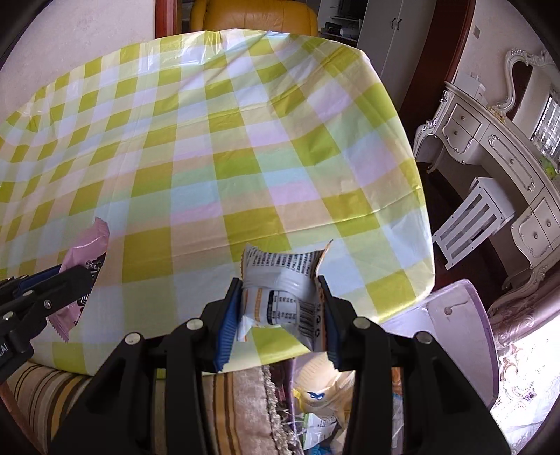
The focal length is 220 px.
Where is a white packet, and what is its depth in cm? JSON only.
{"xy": [280, 285], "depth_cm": 9.8}
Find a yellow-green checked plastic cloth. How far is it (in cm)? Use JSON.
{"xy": [205, 144], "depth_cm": 28.9}
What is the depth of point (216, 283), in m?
0.179
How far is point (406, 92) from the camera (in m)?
1.118
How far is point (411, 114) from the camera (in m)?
1.164
